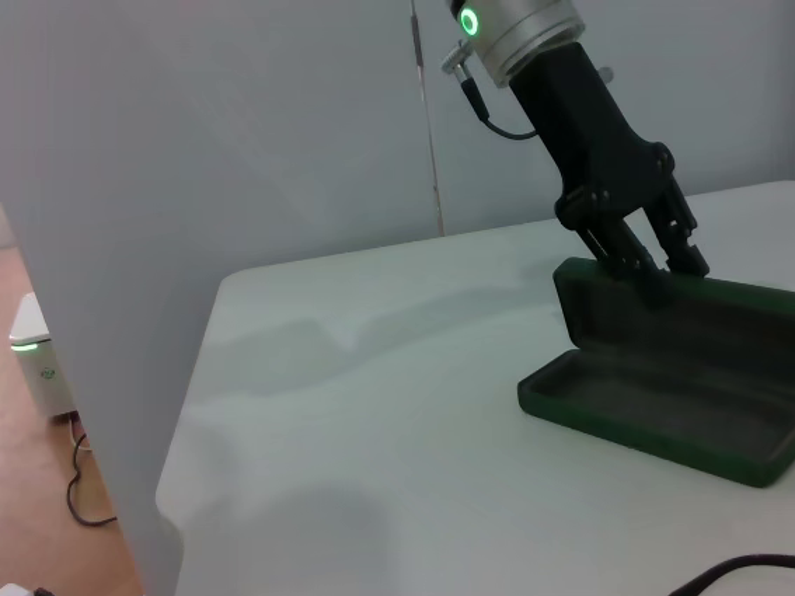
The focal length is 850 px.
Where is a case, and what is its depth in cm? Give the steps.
Pixel: (708, 382)
Edge pixels: (653, 453), (705, 280)
Apparent size = √((705 - 653)² + (453 - 280)²) = 181 px
True size ≈ 10.3 cm
Distance from the camera = focal length × true size / apparent size = 850 × 10.3 / 181 = 48.4 cm
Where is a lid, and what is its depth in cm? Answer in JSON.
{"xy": [752, 337], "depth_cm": 47.2}
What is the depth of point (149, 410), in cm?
83.1
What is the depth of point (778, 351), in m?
0.465
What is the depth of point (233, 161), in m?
0.750
